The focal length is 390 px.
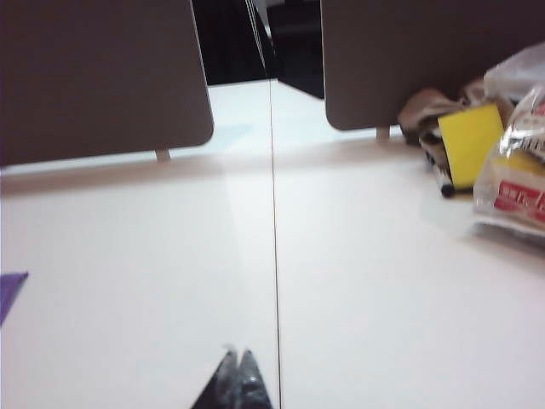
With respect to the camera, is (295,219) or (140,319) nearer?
(140,319)

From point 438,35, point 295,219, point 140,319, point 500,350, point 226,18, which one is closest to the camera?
point 500,350

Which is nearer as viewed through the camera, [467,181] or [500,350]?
[500,350]

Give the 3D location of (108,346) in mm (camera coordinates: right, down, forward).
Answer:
(-137, 116, 316)

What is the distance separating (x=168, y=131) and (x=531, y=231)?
55.3 centimetres

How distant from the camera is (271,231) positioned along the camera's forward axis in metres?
0.453

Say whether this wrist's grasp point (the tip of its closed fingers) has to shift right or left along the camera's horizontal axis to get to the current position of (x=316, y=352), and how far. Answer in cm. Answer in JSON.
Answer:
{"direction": "right", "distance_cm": 3.8}

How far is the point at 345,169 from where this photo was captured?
1.953ft

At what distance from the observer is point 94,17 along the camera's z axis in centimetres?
57.8

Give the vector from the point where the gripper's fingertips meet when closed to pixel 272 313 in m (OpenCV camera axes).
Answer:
(0.005, 0.057, 0.236)

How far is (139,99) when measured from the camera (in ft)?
2.117

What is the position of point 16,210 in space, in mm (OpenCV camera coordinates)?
(-385, 11, 575)

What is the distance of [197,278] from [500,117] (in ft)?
1.362

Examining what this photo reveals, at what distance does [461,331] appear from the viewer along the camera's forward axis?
0.295m

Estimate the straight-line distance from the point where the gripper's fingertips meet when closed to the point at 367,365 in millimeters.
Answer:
210

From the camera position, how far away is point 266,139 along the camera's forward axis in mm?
769

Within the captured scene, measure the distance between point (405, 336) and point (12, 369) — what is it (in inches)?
12.12

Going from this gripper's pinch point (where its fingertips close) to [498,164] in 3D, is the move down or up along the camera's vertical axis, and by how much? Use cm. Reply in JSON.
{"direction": "up", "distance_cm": 7.7}

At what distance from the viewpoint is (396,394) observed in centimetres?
25.4

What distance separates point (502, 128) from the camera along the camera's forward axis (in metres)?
0.479

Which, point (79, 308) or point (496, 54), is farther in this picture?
point (496, 54)

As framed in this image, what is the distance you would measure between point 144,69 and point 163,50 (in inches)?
1.75

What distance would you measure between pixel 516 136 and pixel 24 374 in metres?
0.486

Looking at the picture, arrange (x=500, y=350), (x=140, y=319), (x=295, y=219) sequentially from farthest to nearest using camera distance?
(x=295, y=219)
(x=140, y=319)
(x=500, y=350)

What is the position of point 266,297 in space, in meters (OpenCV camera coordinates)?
(-0.010, 0.086, 0.351)

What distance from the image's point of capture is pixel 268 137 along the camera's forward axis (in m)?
0.779

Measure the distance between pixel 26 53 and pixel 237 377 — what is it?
0.599m
